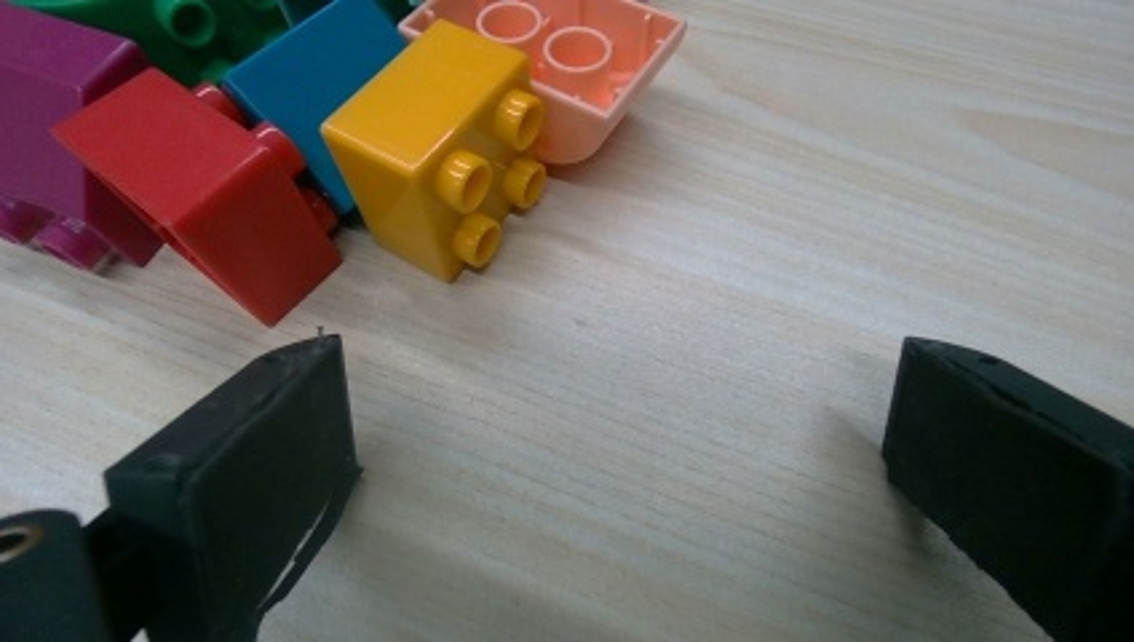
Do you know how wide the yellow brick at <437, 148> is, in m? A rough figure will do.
The yellow brick at <437, 148>: about 0.04 metres.
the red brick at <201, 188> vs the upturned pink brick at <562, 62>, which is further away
Probably the upturned pink brick.
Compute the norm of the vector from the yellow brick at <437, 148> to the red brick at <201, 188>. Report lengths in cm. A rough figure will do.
roughly 3 centimetres
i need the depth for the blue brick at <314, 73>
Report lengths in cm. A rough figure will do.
10 centimetres.
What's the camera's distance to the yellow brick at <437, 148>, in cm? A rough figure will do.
Approximately 9 centimetres.
